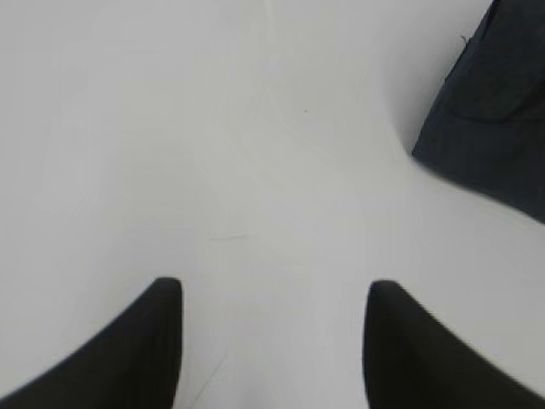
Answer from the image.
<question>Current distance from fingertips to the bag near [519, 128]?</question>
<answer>249 mm.</answer>
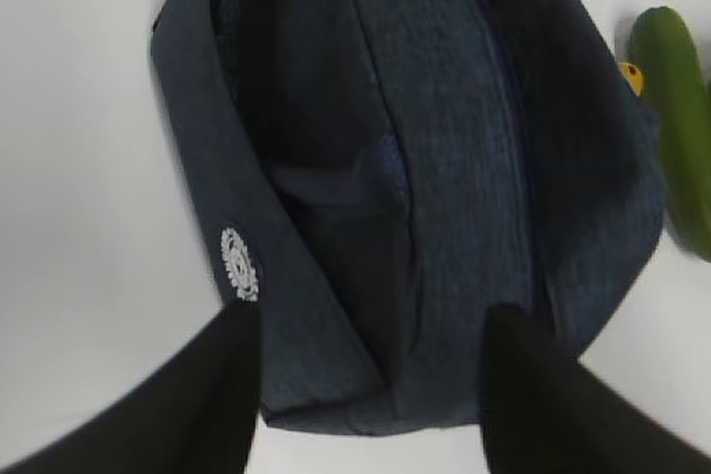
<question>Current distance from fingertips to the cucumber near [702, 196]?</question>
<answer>324 mm.</answer>
